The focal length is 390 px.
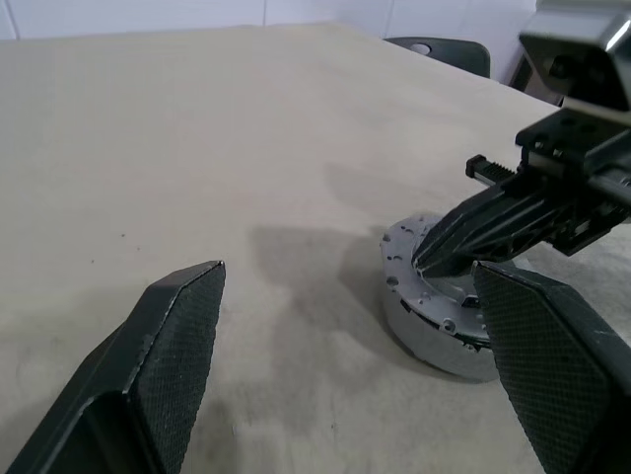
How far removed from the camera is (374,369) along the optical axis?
19.1 centimetres

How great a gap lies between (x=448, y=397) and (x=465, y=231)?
8.0 cm

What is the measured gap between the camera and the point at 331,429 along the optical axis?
0.547 ft

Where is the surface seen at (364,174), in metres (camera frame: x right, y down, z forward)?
(0.041, -0.058, 0.336)

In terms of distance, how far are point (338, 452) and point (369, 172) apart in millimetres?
236

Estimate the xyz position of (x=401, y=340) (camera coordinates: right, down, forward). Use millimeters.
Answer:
(45, 52, 206)

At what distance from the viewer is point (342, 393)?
180 millimetres

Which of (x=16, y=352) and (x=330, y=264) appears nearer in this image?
(x=16, y=352)

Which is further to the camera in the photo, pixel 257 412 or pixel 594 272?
pixel 594 272

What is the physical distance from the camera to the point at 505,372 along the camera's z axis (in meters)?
0.088

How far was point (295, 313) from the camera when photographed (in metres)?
0.212

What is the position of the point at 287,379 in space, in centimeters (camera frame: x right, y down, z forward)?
(-1.4, 6.4, 18.2)

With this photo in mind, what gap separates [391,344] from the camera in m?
0.203

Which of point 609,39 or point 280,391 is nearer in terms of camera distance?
point 609,39

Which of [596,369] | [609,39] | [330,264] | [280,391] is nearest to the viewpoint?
[596,369]

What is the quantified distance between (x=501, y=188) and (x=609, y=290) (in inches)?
5.91

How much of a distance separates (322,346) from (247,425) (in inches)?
2.08

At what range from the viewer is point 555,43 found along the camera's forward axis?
14.8cm

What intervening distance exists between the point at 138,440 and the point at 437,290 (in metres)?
0.148

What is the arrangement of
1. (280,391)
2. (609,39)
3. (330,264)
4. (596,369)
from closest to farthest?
(596,369) → (609,39) → (280,391) → (330,264)

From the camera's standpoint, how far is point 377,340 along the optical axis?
0.204 metres

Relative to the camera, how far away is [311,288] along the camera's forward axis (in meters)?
0.227

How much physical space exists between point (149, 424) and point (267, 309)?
151 mm
